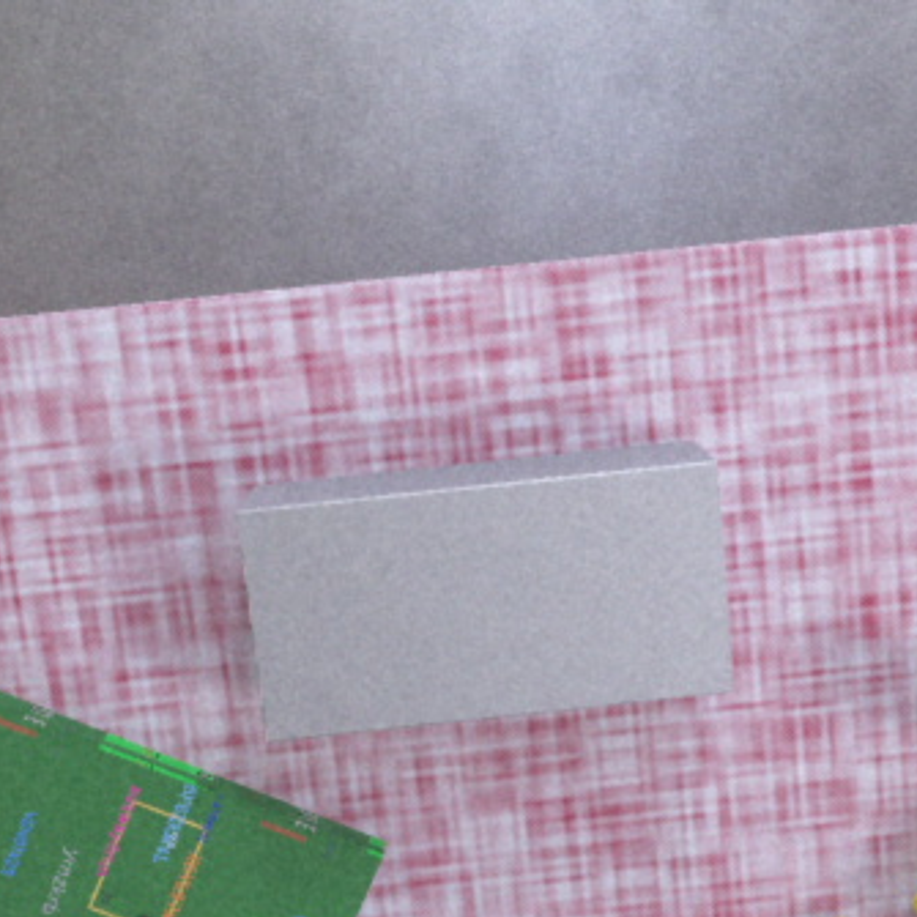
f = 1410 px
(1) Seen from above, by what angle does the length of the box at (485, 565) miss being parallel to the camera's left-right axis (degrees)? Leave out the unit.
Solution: 6
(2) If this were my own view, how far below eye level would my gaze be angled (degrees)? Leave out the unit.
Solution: 81
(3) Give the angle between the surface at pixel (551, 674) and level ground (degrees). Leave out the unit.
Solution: 0
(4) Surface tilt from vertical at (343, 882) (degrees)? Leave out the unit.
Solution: 90
